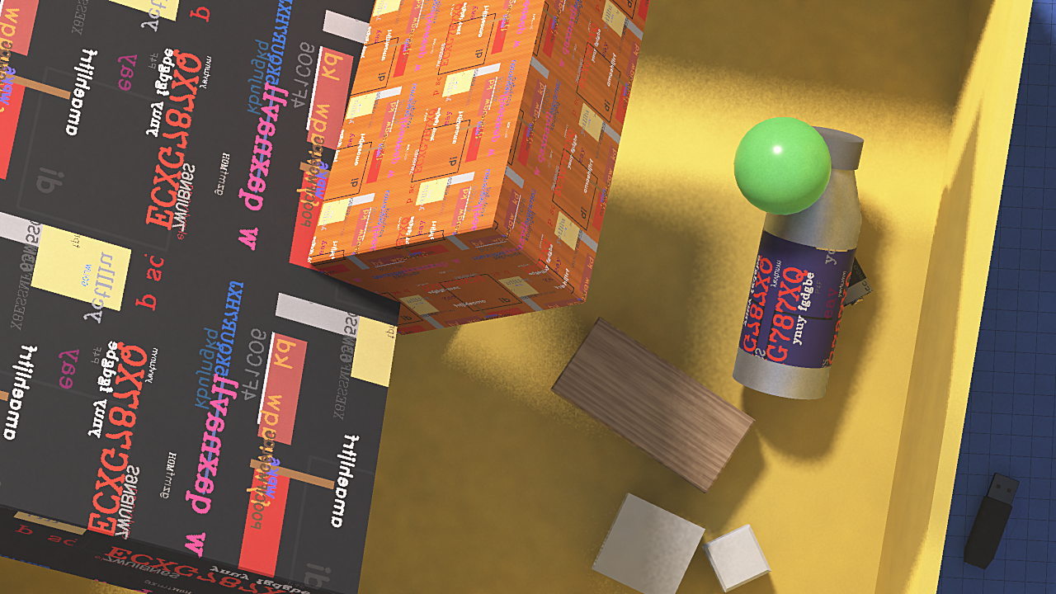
the block located at x=652, y=405 camera range = 5.0 feet.
viewer distance to the ball located at x=782, y=166 = 4.7 feet.
the bottle located at x=803, y=285 / the block located at x=652, y=405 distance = 0.3 feet.
